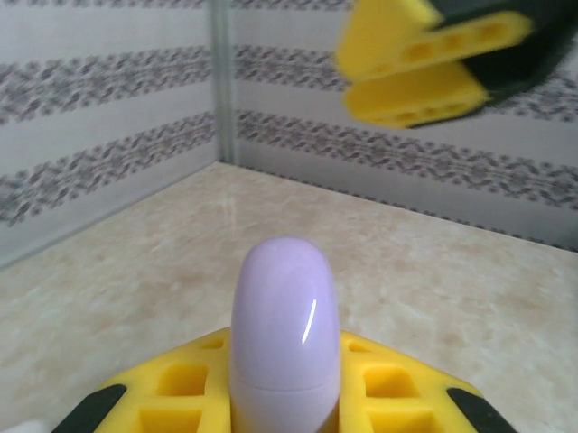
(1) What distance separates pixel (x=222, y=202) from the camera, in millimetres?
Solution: Depth: 637 millimetres.
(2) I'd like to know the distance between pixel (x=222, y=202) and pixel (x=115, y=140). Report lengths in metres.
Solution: roughly 0.209 metres
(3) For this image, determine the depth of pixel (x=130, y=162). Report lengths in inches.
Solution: It's roughly 25.2 inches from the lens.
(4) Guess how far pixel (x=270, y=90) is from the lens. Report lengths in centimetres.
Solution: It's about 73.9 centimetres away.
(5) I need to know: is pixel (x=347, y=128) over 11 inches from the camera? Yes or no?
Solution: Yes
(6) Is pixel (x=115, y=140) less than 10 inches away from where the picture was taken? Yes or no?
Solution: No
